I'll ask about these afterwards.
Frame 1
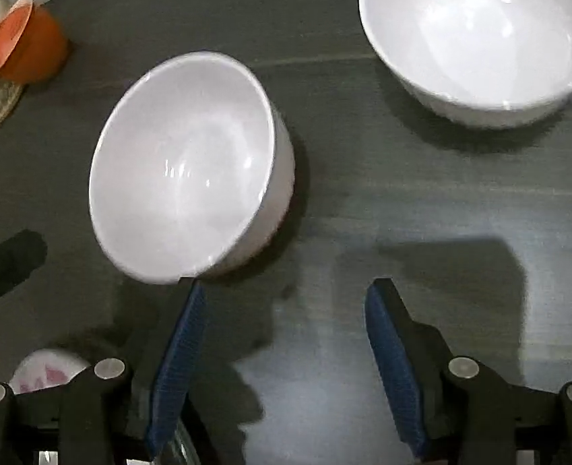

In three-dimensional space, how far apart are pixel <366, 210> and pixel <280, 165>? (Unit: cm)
roughly 5.9 cm
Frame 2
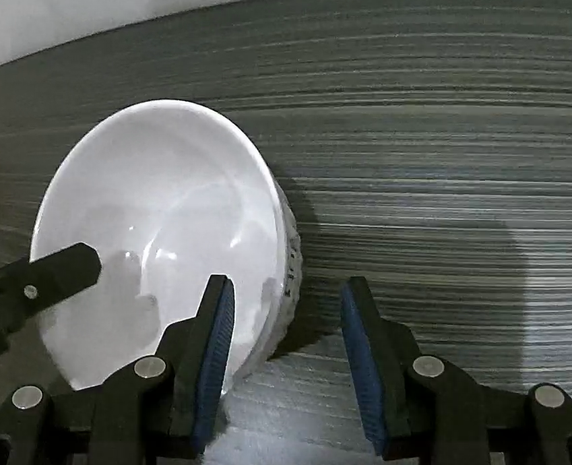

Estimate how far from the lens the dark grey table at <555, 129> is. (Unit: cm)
roughly 16.3 cm
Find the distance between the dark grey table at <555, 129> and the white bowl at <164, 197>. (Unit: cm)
roughly 18.6 cm
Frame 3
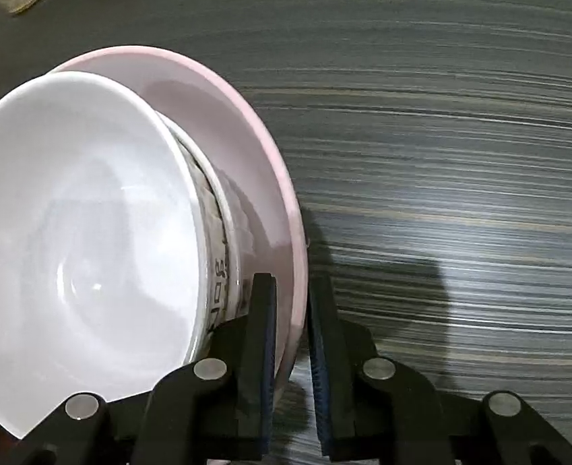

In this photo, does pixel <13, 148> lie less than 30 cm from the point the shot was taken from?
yes
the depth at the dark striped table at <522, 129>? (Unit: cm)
roughly 22.5 cm
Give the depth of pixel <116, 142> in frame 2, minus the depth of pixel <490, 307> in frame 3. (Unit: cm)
-5.7 cm
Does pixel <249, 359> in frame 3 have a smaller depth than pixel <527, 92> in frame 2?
yes
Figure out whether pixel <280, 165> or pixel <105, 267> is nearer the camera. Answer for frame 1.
pixel <280, 165>
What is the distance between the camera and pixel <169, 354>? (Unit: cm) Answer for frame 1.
roughly 8.8 cm
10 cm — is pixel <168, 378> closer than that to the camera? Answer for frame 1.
yes
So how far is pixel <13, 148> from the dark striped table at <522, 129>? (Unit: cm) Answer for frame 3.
roughly 27.3 cm
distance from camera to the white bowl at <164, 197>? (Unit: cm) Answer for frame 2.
roughly 18.3 cm
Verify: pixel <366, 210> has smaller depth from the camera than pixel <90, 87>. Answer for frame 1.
yes
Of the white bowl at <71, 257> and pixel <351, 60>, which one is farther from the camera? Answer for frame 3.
pixel <351, 60>
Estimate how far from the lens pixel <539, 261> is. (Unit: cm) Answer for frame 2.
roughly 15.5 cm
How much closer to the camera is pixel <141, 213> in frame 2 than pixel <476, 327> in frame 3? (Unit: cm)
3.4 cm
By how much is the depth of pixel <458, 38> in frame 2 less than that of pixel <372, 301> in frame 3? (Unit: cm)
5.2 cm
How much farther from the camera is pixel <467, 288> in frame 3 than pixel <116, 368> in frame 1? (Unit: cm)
14.1 cm
